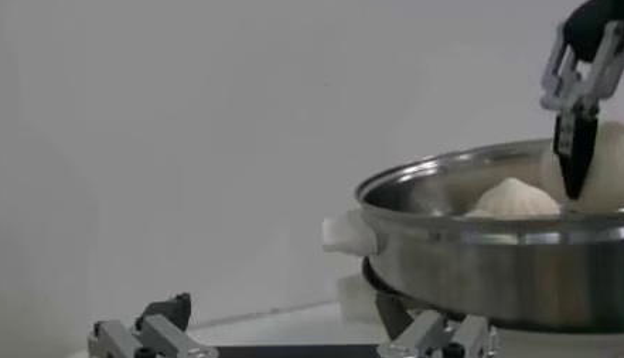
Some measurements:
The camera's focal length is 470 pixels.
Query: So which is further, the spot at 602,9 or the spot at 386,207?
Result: spot at 386,207
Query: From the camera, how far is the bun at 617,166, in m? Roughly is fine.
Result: 0.32
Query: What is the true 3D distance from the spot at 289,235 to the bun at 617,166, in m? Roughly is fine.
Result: 0.45
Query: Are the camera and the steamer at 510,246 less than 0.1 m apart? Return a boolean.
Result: False
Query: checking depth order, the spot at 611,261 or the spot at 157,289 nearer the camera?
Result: spot at 611,261
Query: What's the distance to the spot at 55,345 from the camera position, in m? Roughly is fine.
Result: 0.68
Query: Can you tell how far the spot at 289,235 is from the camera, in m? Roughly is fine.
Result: 0.70
